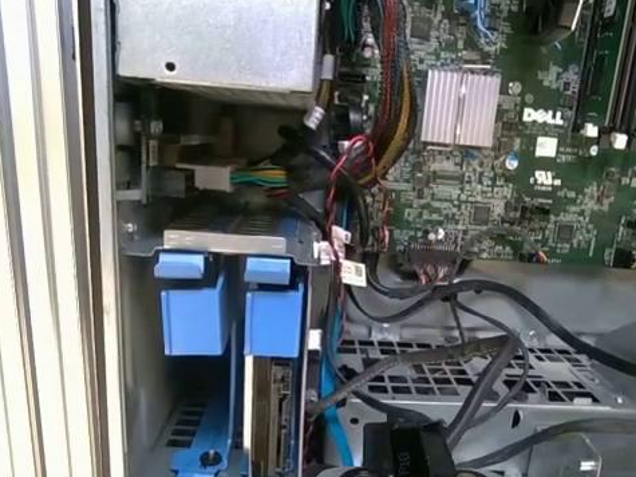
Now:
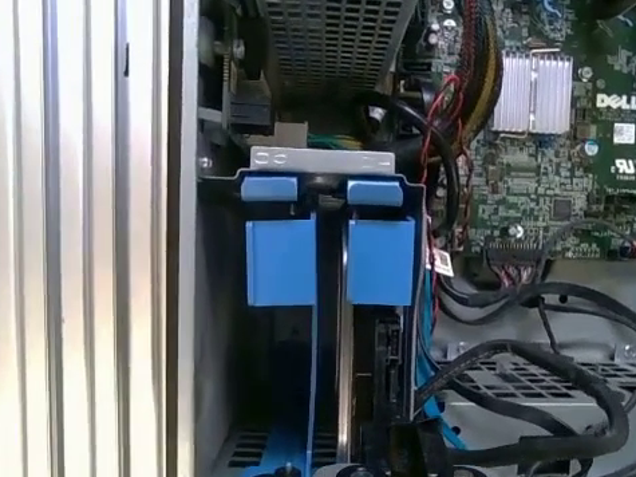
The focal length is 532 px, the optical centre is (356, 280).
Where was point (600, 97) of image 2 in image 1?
[527, 111]
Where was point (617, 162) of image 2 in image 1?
[537, 174]
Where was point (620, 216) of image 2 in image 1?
[534, 222]
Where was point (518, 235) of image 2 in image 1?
[439, 236]
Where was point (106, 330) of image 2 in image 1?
[68, 302]
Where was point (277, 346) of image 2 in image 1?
hidden
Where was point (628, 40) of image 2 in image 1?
[560, 57]
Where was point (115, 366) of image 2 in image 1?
[78, 333]
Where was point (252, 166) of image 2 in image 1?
[165, 245]
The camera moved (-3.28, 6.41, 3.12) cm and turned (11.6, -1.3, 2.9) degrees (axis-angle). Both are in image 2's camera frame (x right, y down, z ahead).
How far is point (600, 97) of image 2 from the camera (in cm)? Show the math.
In image 1: (527, 111)
Lens distortion: small
Corrected for the turn = (527, 111) rotated by (-11.6, 1.3, -2.9) degrees = (527, 215)
Parallax in y = 215 - 97 = 118 px
Pixels from centre = 215 - 280 = -65 px
Depth = (focal length × move down - pixels from centre × move ahead) / parallax = (532 × 6.41 - (-65) × 3.12) / 118 = (3410.12 - (-202.8)) / 118 = 3612.92 / 118 = 30.6 cm
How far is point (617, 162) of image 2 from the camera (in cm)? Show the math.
In image 1: (537, 174)
Lens distortion: small
Corrected for the turn = (537, 174) rotated by (-11.6, 1.3, -2.9) degrees = (544, 273)
Parallax in y = 273 - 162 = 111 px
Pixels from centre = 273 - 280 = -7 px
Depth = (focal length × move down - pixels from centre × move ahead) / parallax = (532 × 6.41 - (-7) × 3.12) / 111 = (3410.12 - (-21.84)) / 111 = 3431.96 / 111 = 30.9 cm
